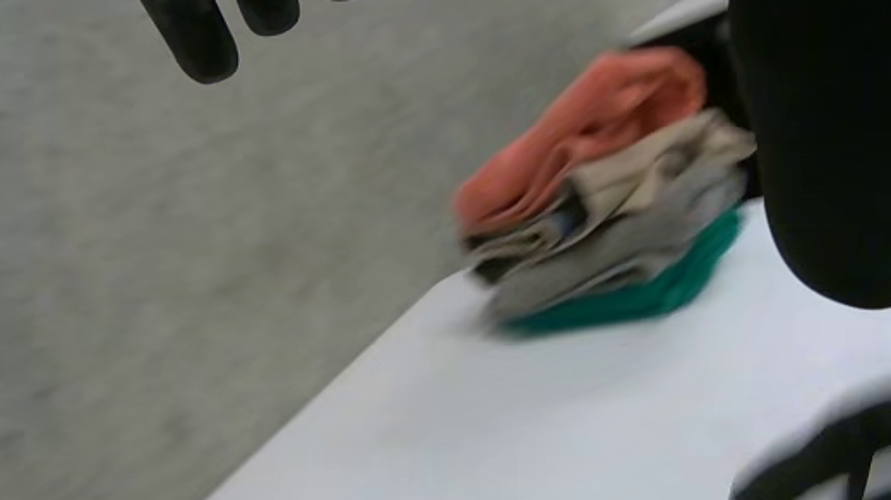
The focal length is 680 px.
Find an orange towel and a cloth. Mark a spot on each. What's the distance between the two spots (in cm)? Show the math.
Orange towel: at (631, 93), depth ≈ 55.0 cm
Cloth: at (646, 242), depth ≈ 53.4 cm
Difference across the image ≈ 12.2 cm
Depth difference = 55.0 - 53.4 = 1.6 cm
Distance = √(difference across the image² + depth difference²) = √(12.2² + 1.6²) = 12.3 cm
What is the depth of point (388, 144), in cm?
94.3
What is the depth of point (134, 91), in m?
0.666
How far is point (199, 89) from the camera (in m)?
0.724
